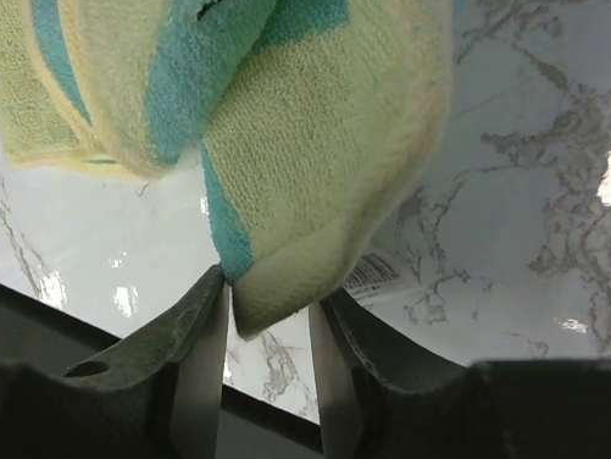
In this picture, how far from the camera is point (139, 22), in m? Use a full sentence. In this image, the depth of point (139, 22) is roughly 0.097 meters.
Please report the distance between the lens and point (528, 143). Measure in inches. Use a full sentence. Looking through the camera, point (528, 143) is about 4.5 inches away.
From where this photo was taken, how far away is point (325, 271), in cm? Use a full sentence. The camera is separated from point (325, 271) by 11.9 centimeters.
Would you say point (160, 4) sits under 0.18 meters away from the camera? Yes
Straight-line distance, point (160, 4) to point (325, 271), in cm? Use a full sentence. The 3D distance between point (160, 4) and point (325, 271) comes to 7.1 centimeters.
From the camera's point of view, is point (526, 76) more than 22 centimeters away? No
